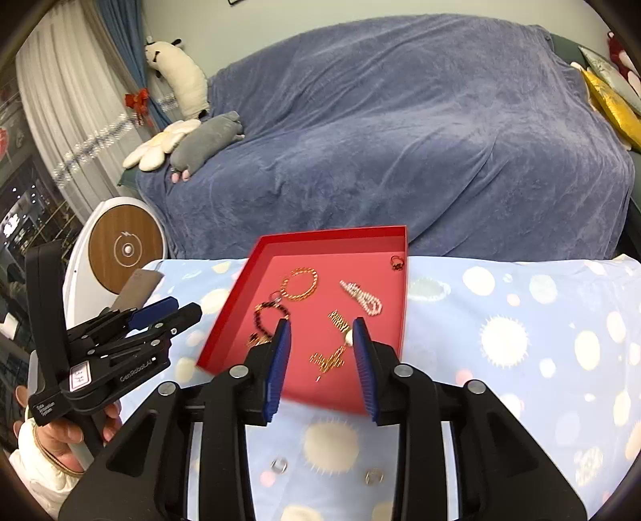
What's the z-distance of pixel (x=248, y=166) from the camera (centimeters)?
It's roughly 85.3cm from the lens.
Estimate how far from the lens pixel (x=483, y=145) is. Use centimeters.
I'd say 53.7cm.
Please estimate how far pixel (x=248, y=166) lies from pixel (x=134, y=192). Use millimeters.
Straight line: 804mm.
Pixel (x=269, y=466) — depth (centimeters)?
Roughly 20.0cm from the viewpoint.
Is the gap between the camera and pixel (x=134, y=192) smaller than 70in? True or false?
true
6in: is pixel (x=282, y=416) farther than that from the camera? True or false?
true
